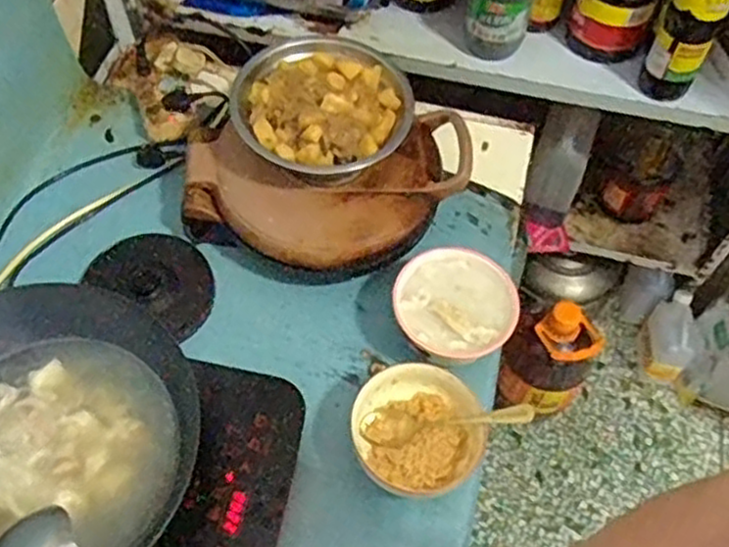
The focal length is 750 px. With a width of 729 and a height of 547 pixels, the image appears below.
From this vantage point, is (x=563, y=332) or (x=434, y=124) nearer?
(x=434, y=124)

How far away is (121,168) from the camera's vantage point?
971mm

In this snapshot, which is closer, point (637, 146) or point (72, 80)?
point (72, 80)

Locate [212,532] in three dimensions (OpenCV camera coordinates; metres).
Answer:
(-0.146, 0.248, 0.713)

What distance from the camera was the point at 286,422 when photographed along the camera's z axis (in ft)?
2.65

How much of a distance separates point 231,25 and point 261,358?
52.6 cm

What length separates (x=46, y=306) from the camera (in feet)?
2.58

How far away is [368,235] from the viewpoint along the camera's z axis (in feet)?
2.79

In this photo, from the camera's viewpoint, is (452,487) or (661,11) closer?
(452,487)

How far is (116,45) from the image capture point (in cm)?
113.3

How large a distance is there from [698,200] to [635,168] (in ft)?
0.43

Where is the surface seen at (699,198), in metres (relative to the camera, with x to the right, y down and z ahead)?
(0.587, -0.132, 1.343)

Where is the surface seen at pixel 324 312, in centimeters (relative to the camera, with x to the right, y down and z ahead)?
(-4.8, 4.7, 90.4)

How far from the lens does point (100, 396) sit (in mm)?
754

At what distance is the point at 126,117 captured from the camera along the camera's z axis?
102.9 cm

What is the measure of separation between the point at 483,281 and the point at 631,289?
800 millimetres

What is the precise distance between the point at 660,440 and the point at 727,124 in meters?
0.66

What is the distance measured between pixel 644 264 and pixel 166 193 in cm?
88.2

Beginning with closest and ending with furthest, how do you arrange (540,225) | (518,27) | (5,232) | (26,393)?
(26,393) < (5,232) < (518,27) < (540,225)

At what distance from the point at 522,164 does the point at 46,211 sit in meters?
0.63

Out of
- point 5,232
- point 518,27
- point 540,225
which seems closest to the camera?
point 5,232

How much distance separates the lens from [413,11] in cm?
111.7

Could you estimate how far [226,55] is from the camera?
113.0cm
